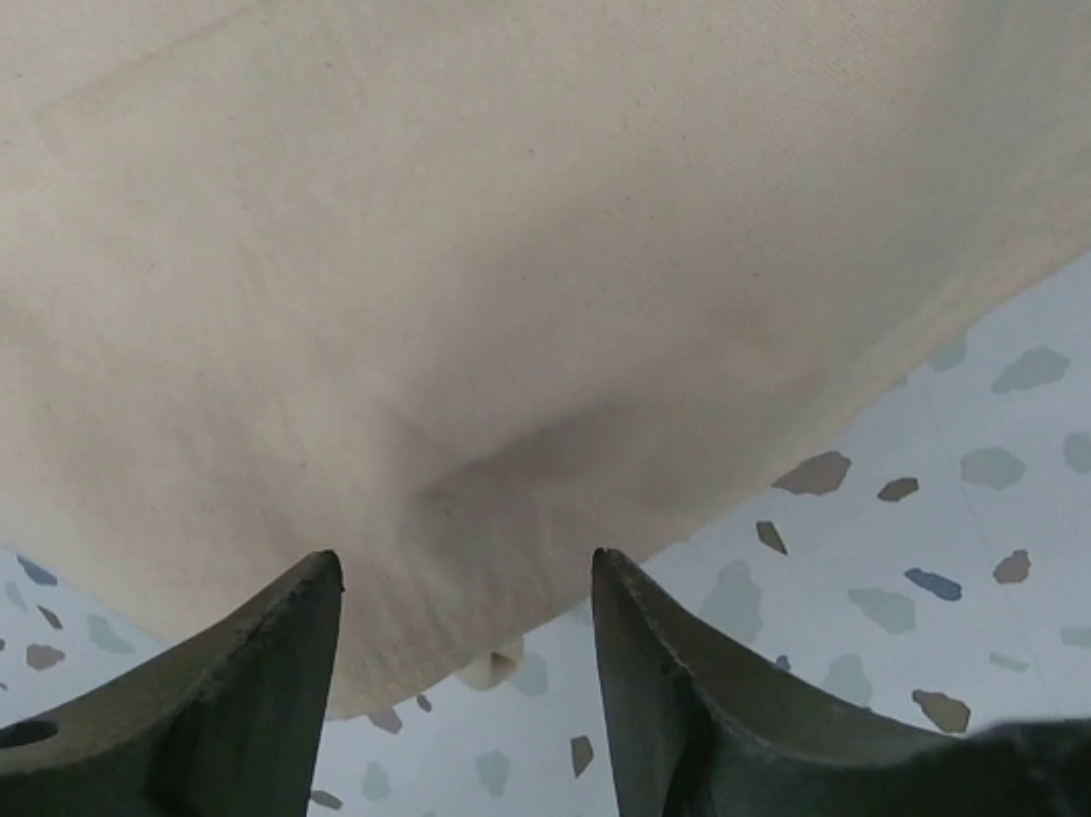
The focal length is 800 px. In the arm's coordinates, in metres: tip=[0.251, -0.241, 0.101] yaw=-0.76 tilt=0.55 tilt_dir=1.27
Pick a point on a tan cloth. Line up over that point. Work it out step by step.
Tan cloth: pixel (454, 260)
Spot straight below the gripper: (560, 412)
Gap right in the picture ≈ -0.012 m
Gap up in the picture ≈ 0.051 m
Picture right, in the arm's axes = (cos(yaw), sin(yaw)) = (cos(-0.76), sin(-0.76)) = (0.725, -0.689)
Picture up, in the arm's axes = (-sin(yaw), cos(yaw)) = (0.689, 0.725)
Move = gap right × picture right + gap up × picture up = -0.012 × (0.725, -0.689) + 0.051 × (0.689, 0.725) = (0.026, 0.045) m
Target = tip + move = (0.251, -0.241) + (0.026, 0.045) = (0.277, -0.196) m
Distance to move = √(0.026² + 0.045²) = 0.052 m
Lined up before the move (within 0.02 m)? 0.052 ≥ 0.02, so no
